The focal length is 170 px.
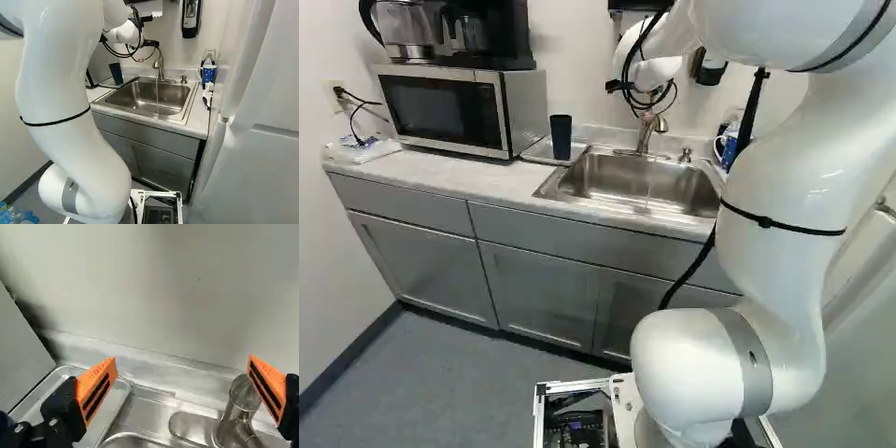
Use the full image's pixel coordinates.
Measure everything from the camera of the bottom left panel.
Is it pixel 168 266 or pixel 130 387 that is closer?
pixel 168 266

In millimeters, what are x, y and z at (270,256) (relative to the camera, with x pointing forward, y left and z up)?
(199, -166, 111)

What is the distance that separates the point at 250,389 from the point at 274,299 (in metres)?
0.145

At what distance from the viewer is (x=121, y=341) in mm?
461

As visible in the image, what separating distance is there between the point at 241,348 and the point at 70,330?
454 millimetres

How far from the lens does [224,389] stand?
0.380 m

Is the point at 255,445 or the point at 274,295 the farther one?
the point at 274,295

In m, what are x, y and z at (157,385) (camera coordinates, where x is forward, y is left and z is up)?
(0.467, -0.022, -0.132)

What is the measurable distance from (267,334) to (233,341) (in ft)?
0.211

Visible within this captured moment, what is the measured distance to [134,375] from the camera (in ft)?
1.585

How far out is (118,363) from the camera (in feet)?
1.573

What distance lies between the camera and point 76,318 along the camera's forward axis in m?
0.471

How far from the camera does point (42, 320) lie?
0.542m

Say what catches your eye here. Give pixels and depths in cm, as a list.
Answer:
- wall (189, 252): 24.4 cm

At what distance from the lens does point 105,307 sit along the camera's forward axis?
40.1 centimetres

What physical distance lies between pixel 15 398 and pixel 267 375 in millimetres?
526

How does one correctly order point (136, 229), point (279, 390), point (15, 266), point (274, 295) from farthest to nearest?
point (15, 266) → point (136, 229) → point (274, 295) → point (279, 390)

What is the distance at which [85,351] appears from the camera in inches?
19.98
